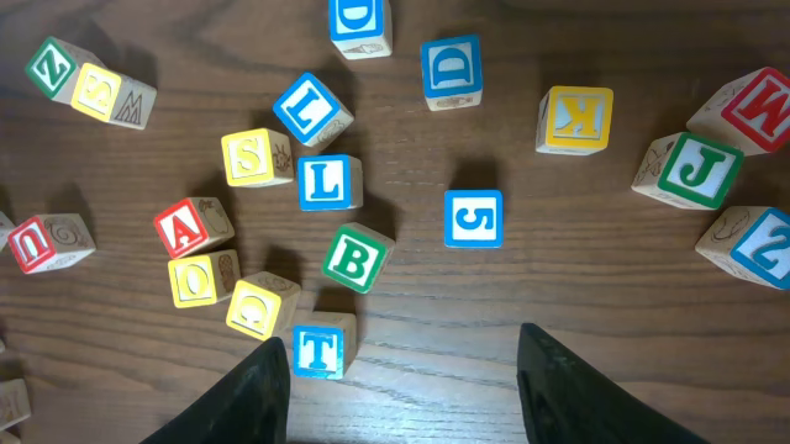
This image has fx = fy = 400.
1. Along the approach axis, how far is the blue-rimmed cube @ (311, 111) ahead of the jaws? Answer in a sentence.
Depth-wise, along the approach, the blue-rimmed cube @ (311, 111) lies in front of the fingers by 6 in.
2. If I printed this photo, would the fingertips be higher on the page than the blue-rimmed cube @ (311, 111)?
No.
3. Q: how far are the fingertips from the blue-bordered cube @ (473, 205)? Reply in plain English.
Straight-line range from the fingertips to the blue-bordered cube @ (473, 205): 5 in.
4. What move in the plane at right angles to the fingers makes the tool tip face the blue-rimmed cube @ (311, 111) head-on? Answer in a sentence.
To center the blue-rimmed cube @ (311, 111) on the tool axis, the gripper moves 2 in left and 1 in up.
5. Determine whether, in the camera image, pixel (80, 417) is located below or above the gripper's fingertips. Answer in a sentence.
Pixel (80, 417) appears below the gripper's fingertips in the camera image.
